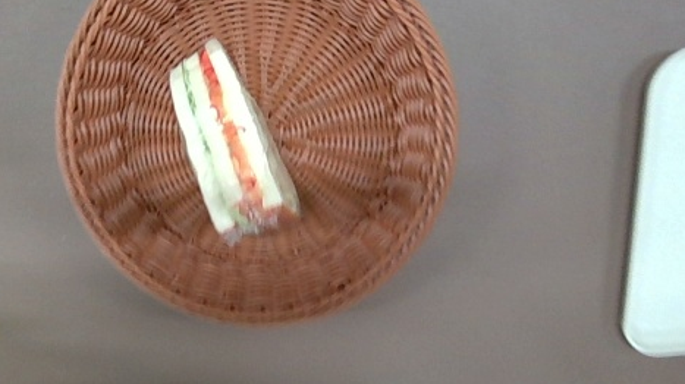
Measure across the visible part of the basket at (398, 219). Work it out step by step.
Actual size ≈ 29.1 cm
Edge pixels: (56, 120), (455, 120)
Size in the image = 455 − 56 = 399 px
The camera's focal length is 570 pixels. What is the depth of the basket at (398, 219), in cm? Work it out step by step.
Distance from the camera = focal length × actual size / size in the image = 570 × 29.1 / 399 = 41.6 cm
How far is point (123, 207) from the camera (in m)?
0.461
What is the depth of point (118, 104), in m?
0.448
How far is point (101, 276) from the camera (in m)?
0.508
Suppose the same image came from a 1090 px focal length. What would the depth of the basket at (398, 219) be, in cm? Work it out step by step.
Distance from the camera = focal length × actual size / size in the image = 1090 × 29.1 / 399 = 79.5 cm
